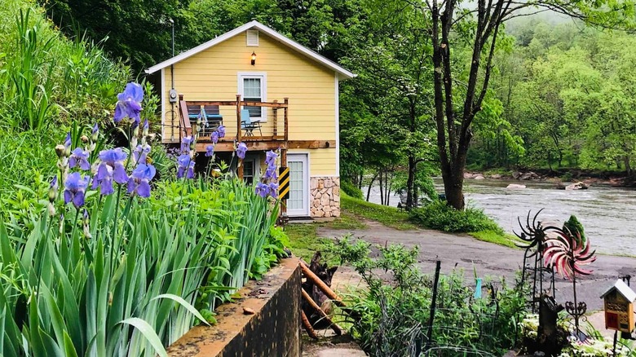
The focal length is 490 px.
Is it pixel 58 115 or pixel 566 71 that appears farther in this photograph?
pixel 566 71

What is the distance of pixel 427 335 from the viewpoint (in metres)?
2.90

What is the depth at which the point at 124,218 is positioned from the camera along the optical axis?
1.84 meters

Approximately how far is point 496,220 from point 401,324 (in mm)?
17036

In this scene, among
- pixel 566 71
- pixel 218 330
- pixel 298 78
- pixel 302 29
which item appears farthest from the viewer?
pixel 566 71

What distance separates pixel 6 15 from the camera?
15.7 feet

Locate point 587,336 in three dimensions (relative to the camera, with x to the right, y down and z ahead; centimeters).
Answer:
(191, 112, 348)

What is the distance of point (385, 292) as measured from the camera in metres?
3.71

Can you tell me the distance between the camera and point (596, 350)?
9.62 feet

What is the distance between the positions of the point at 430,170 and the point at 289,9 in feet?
28.6

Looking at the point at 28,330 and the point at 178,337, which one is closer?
the point at 28,330

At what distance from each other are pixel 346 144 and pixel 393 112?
83.1 inches

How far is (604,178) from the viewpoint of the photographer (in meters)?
36.2

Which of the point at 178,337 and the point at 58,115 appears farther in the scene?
the point at 58,115

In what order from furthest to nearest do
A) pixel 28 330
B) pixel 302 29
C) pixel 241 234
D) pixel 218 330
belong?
pixel 302 29 → pixel 241 234 → pixel 218 330 → pixel 28 330

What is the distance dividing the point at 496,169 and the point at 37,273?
46322 millimetres

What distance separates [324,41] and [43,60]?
16.8 metres

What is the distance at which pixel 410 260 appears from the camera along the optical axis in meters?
3.84

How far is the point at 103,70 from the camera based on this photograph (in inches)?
208

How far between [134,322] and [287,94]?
43.4ft

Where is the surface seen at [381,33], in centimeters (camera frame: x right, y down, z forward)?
(253, -580, 1962)

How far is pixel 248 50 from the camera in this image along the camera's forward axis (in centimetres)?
1377

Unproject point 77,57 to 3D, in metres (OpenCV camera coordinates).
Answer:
(-2.12, -1.07, 4.32)
